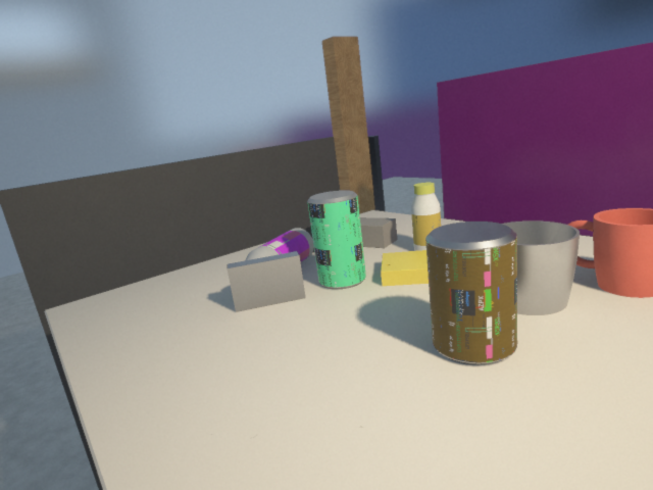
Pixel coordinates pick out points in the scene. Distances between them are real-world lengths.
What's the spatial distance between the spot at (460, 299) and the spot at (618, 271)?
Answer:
about 21.4 centimetres
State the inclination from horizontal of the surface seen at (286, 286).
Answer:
about 90°
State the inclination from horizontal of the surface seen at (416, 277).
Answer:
about 90°
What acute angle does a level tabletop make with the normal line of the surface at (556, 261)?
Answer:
about 4°
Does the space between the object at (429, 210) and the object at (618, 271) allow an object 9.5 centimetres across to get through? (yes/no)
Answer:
yes
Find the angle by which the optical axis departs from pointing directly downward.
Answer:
about 74°
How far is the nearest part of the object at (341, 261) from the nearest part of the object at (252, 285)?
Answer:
about 2.7 centimetres
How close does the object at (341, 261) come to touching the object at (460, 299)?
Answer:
about 16.3 centimetres
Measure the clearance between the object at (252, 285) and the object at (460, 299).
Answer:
about 19.1 centimetres
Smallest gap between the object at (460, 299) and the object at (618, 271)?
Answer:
about 14.1 centimetres
